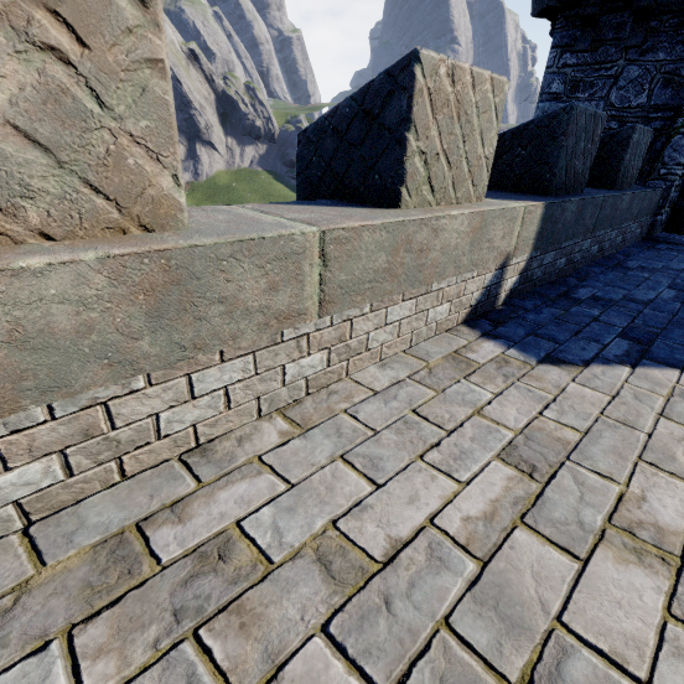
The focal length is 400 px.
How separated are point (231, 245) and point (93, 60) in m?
0.78

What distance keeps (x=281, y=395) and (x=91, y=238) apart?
1.26m

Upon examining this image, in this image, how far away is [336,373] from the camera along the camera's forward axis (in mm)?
2740

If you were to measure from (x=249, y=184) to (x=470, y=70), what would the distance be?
8467 centimetres

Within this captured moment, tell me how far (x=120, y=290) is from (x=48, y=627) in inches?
47.0

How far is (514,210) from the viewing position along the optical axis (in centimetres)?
381

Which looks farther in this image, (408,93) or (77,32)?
(408,93)

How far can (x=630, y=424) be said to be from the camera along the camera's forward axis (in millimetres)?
2485

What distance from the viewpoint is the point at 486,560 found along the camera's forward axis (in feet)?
5.25

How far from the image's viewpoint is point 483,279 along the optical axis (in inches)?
153

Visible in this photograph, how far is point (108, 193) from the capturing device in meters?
1.67

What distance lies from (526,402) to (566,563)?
48.8 inches

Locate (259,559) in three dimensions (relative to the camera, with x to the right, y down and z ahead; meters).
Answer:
(-0.33, 0.88, 1.55)

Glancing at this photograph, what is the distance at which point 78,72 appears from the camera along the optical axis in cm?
149

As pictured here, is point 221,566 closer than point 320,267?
Yes

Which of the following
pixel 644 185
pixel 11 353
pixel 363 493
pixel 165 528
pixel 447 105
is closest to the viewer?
pixel 11 353

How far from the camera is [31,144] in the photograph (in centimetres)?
146

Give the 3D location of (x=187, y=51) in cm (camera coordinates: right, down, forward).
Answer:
(-2941, -5510, 7883)

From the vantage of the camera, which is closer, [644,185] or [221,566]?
[221,566]

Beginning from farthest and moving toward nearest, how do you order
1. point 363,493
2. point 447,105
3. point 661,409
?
point 447,105
point 661,409
point 363,493

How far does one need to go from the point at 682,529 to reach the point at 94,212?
2.94 metres

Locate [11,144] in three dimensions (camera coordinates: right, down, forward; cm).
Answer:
(-115, -68, 142)

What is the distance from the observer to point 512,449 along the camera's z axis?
2.25m
